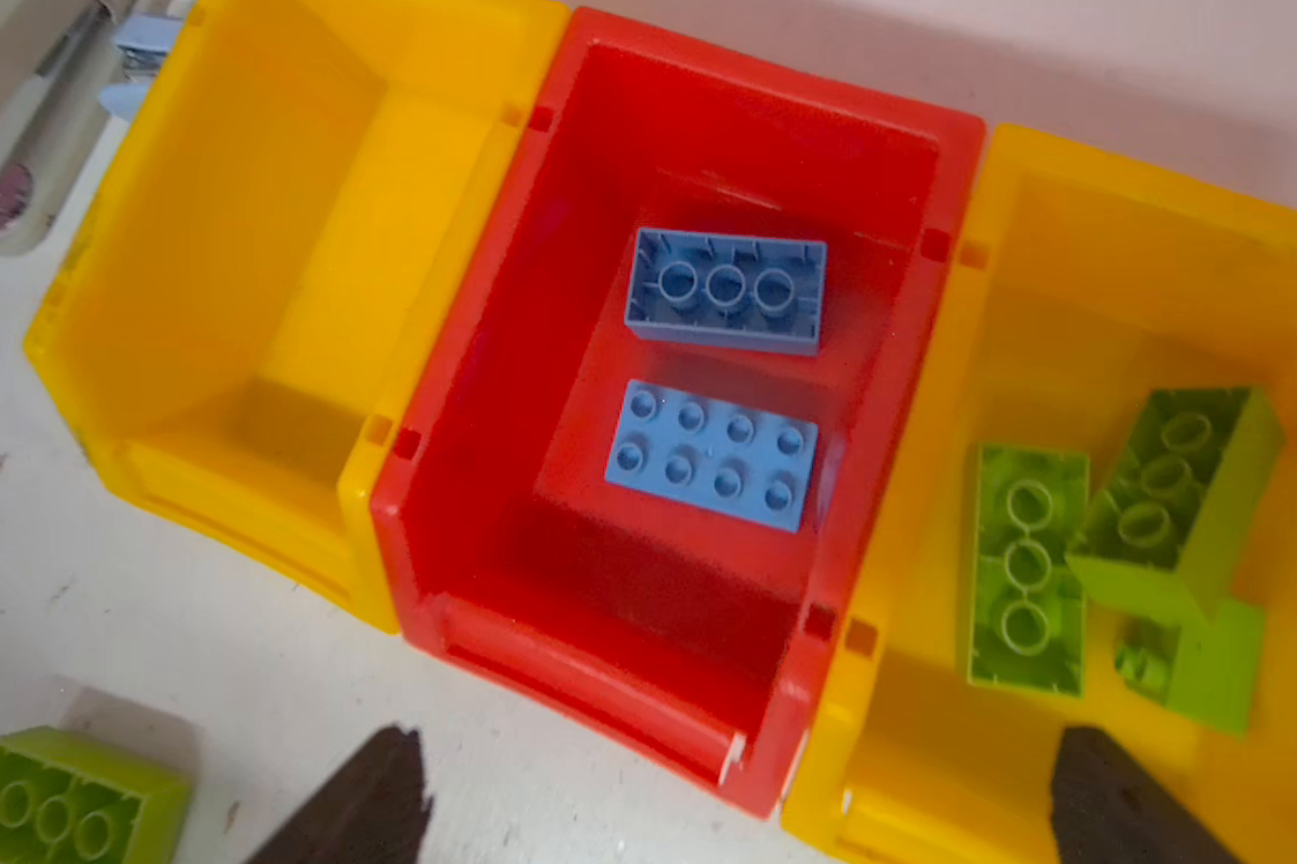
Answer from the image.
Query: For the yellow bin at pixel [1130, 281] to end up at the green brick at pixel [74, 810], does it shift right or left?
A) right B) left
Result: B
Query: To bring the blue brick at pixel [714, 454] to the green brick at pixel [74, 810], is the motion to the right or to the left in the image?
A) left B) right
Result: A
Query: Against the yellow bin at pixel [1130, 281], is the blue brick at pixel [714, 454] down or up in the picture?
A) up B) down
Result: B
